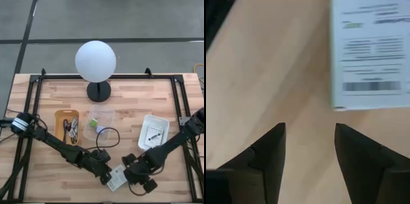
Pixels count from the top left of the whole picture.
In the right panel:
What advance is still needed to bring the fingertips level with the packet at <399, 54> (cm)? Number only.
2.7

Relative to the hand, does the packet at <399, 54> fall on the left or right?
right

